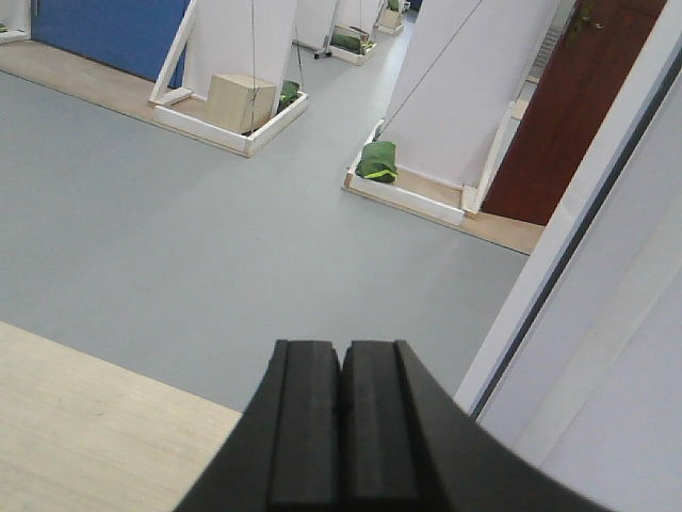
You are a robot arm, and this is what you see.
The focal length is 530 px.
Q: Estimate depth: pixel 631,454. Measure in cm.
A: About 38.3 cm.
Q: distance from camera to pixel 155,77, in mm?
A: About 3094 mm.
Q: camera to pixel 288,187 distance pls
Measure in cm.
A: About 246.4 cm.
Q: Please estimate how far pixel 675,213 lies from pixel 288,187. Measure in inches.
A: About 87.2 in.
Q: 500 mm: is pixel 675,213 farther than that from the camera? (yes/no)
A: No.
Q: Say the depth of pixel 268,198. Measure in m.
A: About 2.313 m.
